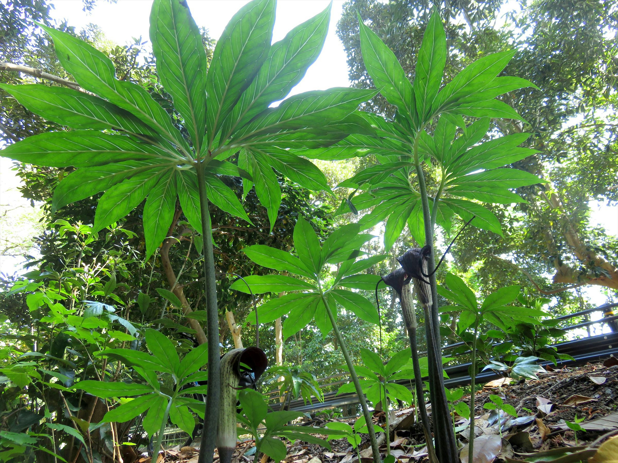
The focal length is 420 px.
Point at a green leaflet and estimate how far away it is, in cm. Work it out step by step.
Pixel: (109, 86)
Endpoints: (39, 24), (188, 149)
Apparent size = √((188 − 39)² + (149 − 24)²) = 194 px
Physical size ≈ 15.0 cm
Distance from the camera = focal length × physical size ÷ apparent size = 420 × 15.0 ÷ 194 = 32.5 cm
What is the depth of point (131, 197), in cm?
39.8
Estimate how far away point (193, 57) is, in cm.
33.1
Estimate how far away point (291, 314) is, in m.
0.441
